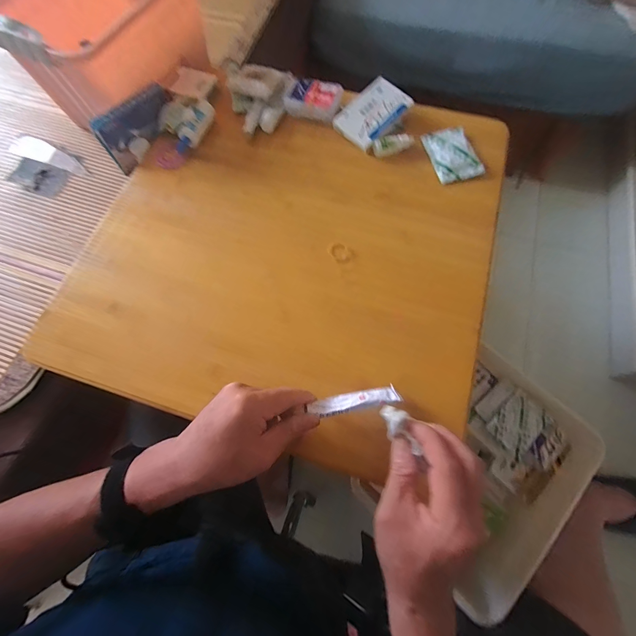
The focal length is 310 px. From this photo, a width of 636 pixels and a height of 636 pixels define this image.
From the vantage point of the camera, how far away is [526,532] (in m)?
0.48

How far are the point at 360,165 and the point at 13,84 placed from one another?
31.33 inches

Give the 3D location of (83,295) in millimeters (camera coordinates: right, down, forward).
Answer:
(-322, -30, 427)

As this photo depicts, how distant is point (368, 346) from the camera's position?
39.4cm

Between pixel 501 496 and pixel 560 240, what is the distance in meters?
0.92

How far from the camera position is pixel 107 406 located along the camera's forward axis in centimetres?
46.5

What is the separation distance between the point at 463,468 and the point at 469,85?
1.22 meters

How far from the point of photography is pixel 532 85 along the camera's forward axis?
3.113ft

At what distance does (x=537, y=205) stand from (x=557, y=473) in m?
0.97

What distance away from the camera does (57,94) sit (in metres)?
0.51

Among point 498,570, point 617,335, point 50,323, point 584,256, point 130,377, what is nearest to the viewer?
point 130,377

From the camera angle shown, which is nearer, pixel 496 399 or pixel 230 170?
pixel 230 170

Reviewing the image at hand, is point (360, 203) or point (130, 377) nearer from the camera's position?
point (130, 377)

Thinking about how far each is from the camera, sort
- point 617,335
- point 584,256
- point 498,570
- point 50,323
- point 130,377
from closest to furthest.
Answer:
point 130,377 < point 50,323 < point 498,570 < point 617,335 < point 584,256

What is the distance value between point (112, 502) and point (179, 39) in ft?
2.31

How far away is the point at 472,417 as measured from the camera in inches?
21.35

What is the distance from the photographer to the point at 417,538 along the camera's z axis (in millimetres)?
245

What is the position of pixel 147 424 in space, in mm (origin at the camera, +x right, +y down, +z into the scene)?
(-266, 166, 485)

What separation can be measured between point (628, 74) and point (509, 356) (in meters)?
0.81

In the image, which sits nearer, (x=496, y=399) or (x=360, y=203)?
(x=360, y=203)

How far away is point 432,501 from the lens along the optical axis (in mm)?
252

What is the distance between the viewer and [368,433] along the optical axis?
0.37 metres

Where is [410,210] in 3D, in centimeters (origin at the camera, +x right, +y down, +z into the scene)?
(13.9, -16.1, 46.5)
